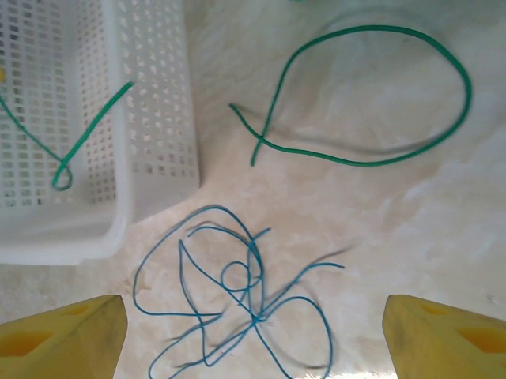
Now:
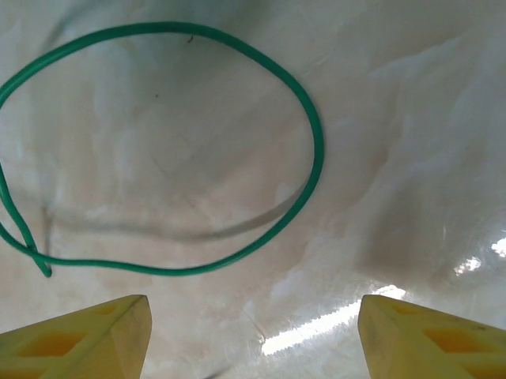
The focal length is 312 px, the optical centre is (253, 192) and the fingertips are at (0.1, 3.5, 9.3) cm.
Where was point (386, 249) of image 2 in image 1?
[495, 174]
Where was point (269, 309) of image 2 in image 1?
[400, 206]
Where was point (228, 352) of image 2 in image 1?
[358, 234]
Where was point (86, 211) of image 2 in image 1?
[297, 128]
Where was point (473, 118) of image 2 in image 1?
out of view
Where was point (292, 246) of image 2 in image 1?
[429, 165]
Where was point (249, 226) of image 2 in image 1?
[405, 148]
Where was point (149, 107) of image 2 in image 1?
[366, 73]
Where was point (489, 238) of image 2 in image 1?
out of view
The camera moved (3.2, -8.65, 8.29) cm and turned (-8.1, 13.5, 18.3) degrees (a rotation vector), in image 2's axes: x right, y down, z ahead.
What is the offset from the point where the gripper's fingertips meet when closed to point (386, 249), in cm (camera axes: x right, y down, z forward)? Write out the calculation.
In image 1: (495, 174)
Lens distortion: small
With the camera's turn undone = (495, 174) rotated by (8.1, -13.5, -18.3) degrees = (378, 78)
Shift in y = 78 - 249 = -171 px
Pixels from centre = 78 - 192 = -114 px
Depth = (focal length · move down - pixels from centre · move ahead) / shift = (312 · (-8.65) - (-114) · 8.29) / (-171) = (-2698.8 - (-945.06)) / (-171) = -1753.74 / (-171) = 10.3 cm
Right of the camera = (x - centre x) · depth / focal length = (386 - 253) · 10.3 / 312 = 4.4 cm
Down from the camera = (y - centre y) · depth / focal length = (249 - 192) · 10.3 / 312 = 1.9 cm
Offset = (right, down, depth) - fingertips = (4.4, 1.9, 10.3) - (0.1, 3.5, 9.3) = (4.3, -1.6, 1.0) cm
Between the fingers? no
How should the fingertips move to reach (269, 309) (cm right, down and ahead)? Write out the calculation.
In image 1: (400, 206)
Lens distortion: small
With the camera's turn undone = (400, 206) rotated by (8.1, -13.5, -18.3) degrees = (311, 130)
Shift in y = 130 - 309 = -179 px
Pixels from centre = 130 - 192 = -62 px
Depth = (focal length · move down - pixels from centre · move ahead) / shift = (312 · (-8.65) - (-62) · 8.29) / (-179) = (-2698.8 - (-513.98)) / (-179) = -2184.82 / (-179) = 12.2 cm
Right of the camera = (x - centre x) · depth / focal length = (269 - 253) · 12.2 / 312 = 0.6 cm
Down from the camera = (y - centre y) · depth / focal length = (309 - 192) · 12.2 / 312 = 4.6 cm
Offset = (right, down, depth) - fingertips = (0.6, 4.6, 12.2) - (0.1, 3.5, 9.3) = (0.5, 1.1, 2.9) cm
Between the fingers? no
